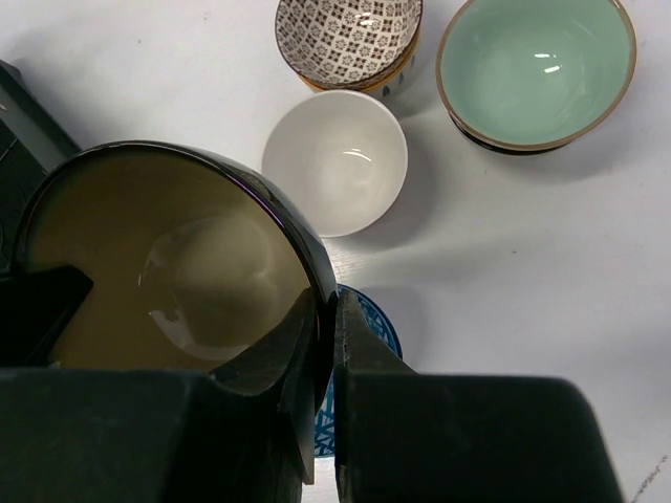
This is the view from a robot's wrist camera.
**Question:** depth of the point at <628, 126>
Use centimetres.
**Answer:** It's 32.2 centimetres away.

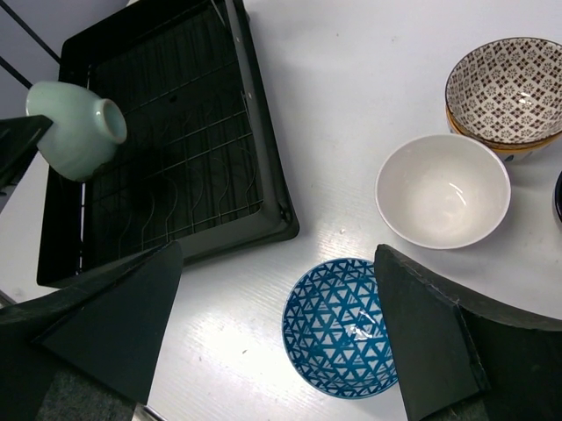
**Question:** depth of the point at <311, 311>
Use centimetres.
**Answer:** It's 34.5 centimetres away.

